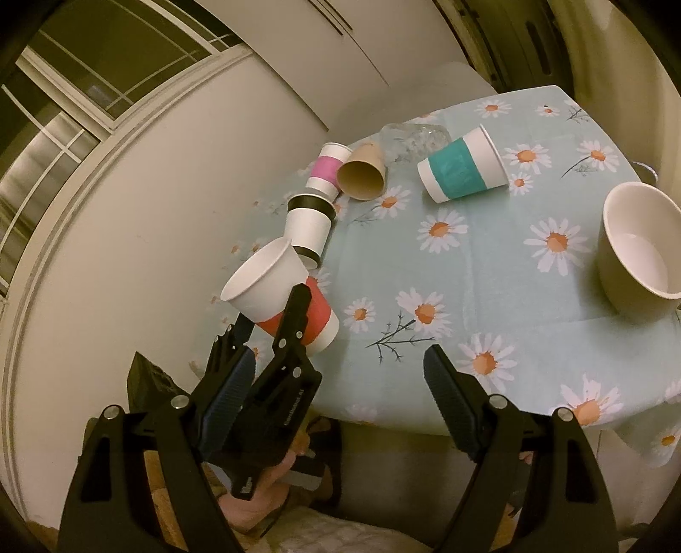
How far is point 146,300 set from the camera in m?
0.673

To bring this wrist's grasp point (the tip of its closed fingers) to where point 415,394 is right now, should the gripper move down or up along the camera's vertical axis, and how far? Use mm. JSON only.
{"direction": "down", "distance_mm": 59}

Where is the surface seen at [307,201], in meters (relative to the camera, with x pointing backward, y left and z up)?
(-0.351, 0.043, 0.113)

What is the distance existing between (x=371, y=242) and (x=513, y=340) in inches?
8.23

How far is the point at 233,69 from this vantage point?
0.967 m

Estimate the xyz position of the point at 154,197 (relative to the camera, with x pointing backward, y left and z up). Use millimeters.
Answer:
(-707, 633, 294)

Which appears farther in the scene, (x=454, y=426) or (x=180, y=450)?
(x=454, y=426)

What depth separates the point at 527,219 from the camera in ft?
0.677

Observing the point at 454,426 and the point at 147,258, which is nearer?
the point at 454,426

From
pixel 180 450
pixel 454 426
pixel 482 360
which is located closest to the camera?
pixel 180 450

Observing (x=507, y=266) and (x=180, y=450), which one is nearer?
(x=180, y=450)

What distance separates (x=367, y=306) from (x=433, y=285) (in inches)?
2.95

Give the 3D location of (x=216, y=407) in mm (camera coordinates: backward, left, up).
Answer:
(-74, 41, -42)

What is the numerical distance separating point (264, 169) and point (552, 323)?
124.5 centimetres

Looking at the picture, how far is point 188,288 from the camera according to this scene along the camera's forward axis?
31.59 inches

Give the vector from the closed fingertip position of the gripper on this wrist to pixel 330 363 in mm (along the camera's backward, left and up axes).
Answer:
(-145, 9, -51)

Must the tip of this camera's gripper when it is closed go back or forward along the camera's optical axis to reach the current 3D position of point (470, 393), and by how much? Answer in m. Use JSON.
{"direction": "back", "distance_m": 0.053}

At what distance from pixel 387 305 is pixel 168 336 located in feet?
2.549

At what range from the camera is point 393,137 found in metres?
0.307

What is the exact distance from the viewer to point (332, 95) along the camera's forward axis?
130.2 cm

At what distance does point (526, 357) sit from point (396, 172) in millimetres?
314

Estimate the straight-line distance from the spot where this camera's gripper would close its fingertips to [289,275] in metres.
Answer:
0.085

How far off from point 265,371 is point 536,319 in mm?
213

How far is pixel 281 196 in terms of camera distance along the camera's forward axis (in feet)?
1.923

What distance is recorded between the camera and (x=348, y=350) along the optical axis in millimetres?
269

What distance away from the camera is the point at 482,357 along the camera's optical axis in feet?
0.601

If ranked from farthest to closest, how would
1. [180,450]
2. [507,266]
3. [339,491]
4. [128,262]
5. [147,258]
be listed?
[147,258]
[128,262]
[339,491]
[507,266]
[180,450]
